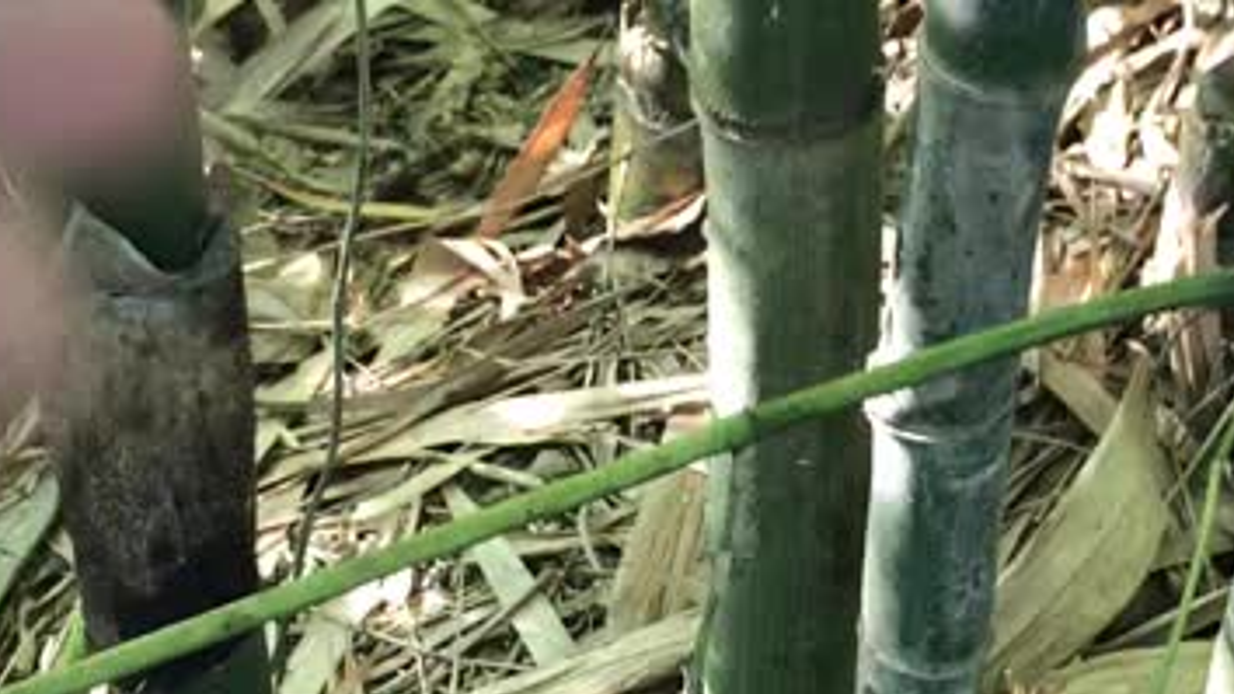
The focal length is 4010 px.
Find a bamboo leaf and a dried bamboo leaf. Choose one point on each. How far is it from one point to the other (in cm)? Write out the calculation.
Bamboo leaf: pixel (1089, 545), depth: about 158.0 cm
Dried bamboo leaf: pixel (643, 605), depth: about 162.5 cm
Offset across the image: about 17.9 cm
Depth offset = 162.5 - 158.0 = 4.5 cm
Total distance = sqrt(offset across the image^2 + depth offset^2) = sqrt(17.9^2 + 4.5^2) = 18.5 cm
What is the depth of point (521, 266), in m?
1.803
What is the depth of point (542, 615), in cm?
164.9
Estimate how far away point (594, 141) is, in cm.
187.7
